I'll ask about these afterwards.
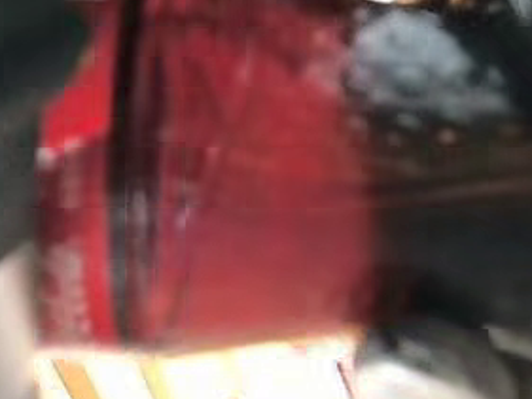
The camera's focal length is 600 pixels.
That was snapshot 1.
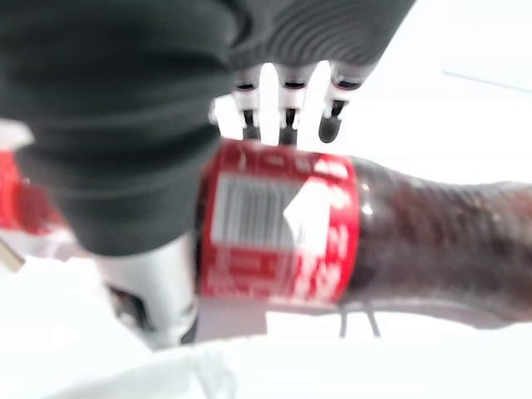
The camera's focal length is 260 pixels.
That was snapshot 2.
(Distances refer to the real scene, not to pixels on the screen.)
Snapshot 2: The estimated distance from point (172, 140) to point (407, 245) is 11.4 centimetres.
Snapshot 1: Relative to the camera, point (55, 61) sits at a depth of 5.9 centimetres.
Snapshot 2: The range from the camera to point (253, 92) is 13.0 centimetres.
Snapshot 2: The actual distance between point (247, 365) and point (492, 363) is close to 16.3 centimetres.
